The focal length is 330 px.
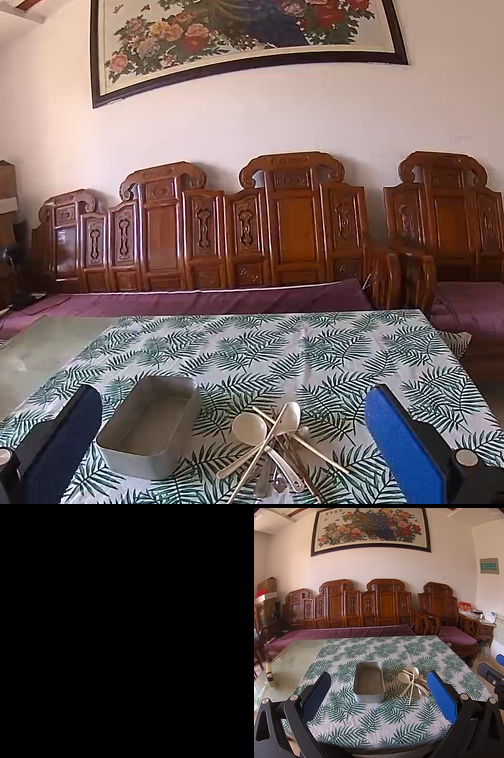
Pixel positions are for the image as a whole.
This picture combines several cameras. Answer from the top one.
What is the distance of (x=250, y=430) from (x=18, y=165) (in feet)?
7.827

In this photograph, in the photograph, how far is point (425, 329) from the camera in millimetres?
739

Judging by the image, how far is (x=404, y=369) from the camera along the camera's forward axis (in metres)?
0.584

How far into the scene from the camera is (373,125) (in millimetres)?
1469

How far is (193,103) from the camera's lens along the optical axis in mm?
1603

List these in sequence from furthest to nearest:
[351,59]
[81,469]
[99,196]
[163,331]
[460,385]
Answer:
1. [99,196]
2. [351,59]
3. [163,331]
4. [460,385]
5. [81,469]

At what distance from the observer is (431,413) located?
0.441 metres

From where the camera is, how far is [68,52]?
163.3 centimetres

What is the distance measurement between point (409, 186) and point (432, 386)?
46.30 inches

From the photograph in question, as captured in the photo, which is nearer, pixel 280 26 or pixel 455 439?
pixel 455 439

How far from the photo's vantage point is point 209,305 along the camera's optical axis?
135.6 centimetres

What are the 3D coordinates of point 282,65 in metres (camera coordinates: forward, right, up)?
(1.485, 0.167, 0.974)

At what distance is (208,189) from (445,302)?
1.217 m

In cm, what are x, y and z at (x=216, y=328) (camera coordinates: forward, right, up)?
(86.9, -9.7, -20.8)

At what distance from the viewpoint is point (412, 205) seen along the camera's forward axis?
1441mm

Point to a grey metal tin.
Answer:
[148,426]

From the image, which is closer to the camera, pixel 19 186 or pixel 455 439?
pixel 455 439

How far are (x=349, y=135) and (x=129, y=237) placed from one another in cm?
128.1
